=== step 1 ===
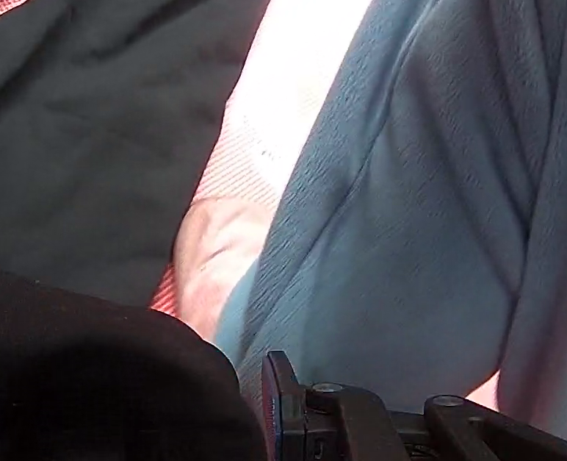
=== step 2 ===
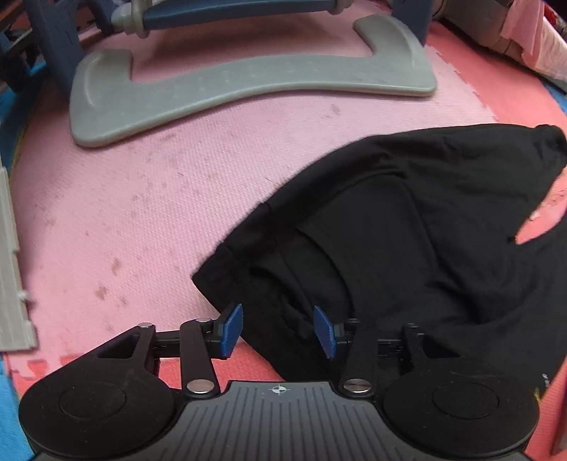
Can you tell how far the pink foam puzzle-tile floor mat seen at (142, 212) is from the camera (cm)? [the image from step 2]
25 cm

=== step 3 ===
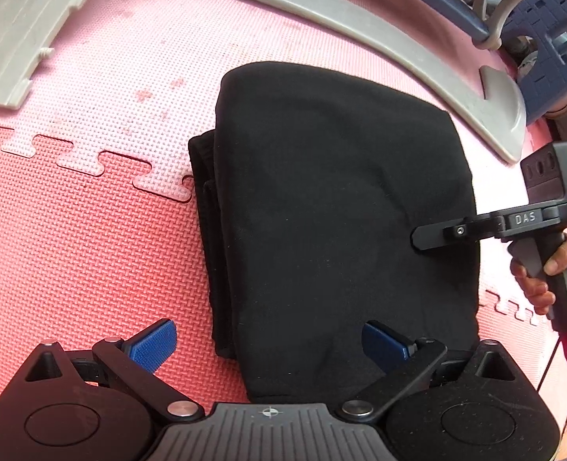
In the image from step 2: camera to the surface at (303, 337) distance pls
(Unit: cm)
20 cm

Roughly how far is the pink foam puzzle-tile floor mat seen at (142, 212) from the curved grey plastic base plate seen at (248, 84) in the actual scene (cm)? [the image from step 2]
21 cm

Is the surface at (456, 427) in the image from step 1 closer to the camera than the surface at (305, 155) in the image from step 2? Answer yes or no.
yes

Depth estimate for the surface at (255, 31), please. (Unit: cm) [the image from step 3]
36 cm

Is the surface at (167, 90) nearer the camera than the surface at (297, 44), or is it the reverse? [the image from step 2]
the surface at (167, 90)

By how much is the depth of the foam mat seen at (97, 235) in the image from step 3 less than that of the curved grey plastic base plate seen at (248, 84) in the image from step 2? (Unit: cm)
6 cm

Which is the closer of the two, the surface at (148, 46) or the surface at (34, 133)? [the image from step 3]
the surface at (34, 133)

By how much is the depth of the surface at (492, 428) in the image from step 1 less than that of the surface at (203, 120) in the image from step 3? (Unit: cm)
22 cm

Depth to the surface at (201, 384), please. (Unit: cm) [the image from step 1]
9 cm

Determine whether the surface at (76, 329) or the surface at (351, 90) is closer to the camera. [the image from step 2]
the surface at (76, 329)

